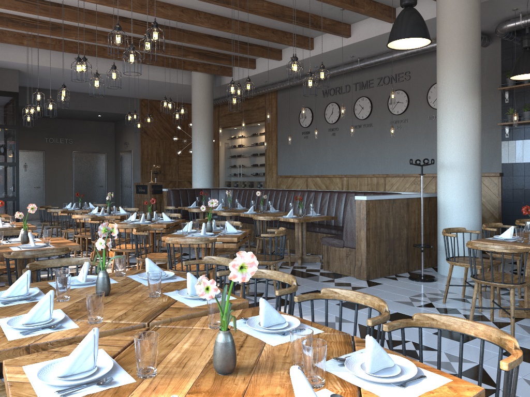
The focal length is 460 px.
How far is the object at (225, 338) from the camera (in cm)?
149.7
